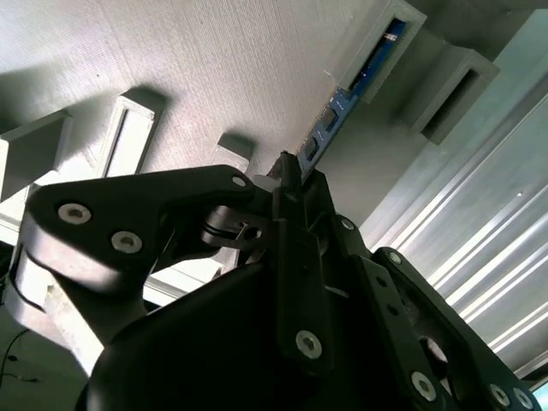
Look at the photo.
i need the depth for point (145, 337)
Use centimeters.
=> around 6.1 centimeters
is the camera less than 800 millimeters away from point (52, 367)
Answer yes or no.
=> no
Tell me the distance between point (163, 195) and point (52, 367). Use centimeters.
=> around 181.1 centimeters
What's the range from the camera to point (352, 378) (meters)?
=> around 0.072 meters
